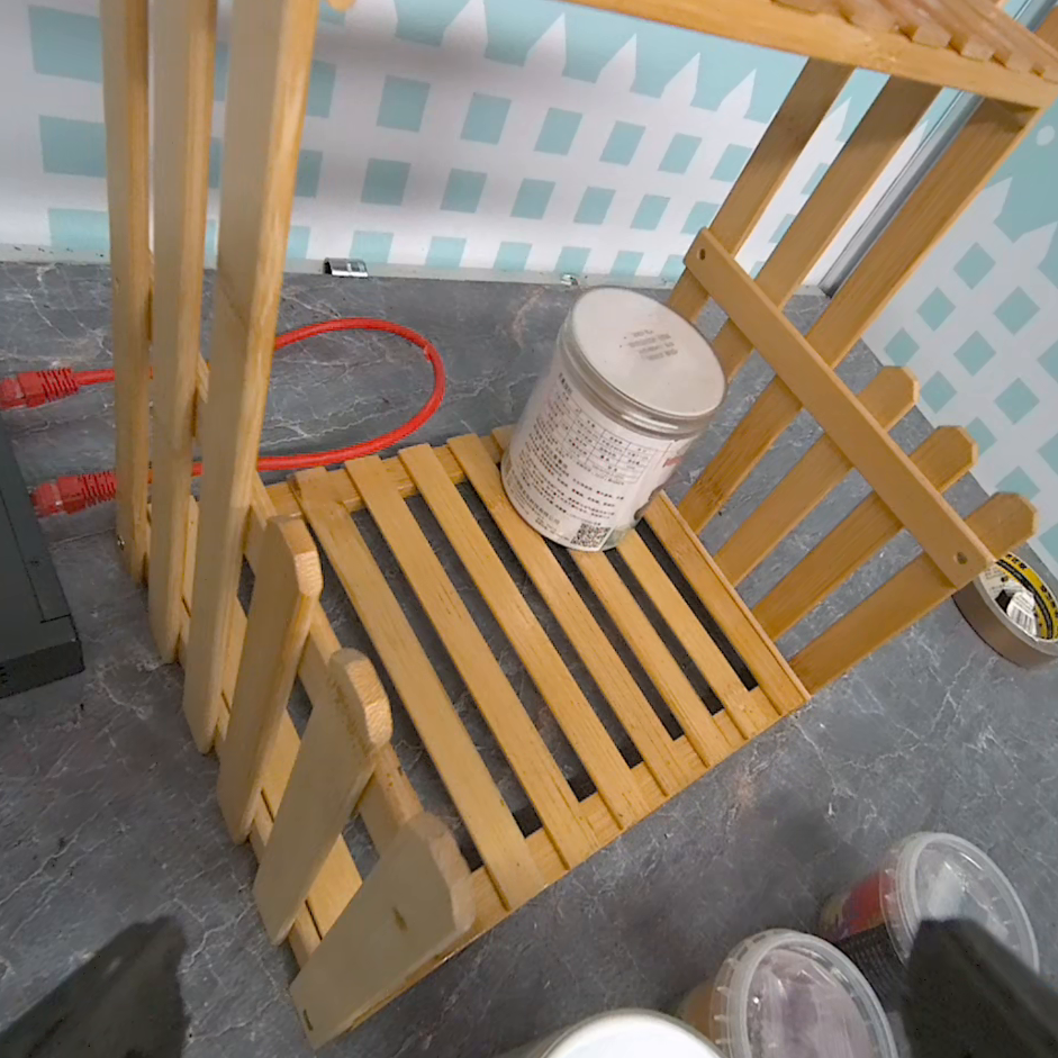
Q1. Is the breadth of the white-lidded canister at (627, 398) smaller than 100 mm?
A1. Yes.

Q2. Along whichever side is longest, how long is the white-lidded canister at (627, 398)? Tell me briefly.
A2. Maybe 125 mm.

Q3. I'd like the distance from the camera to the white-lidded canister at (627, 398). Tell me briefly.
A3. 335 mm, roughly.

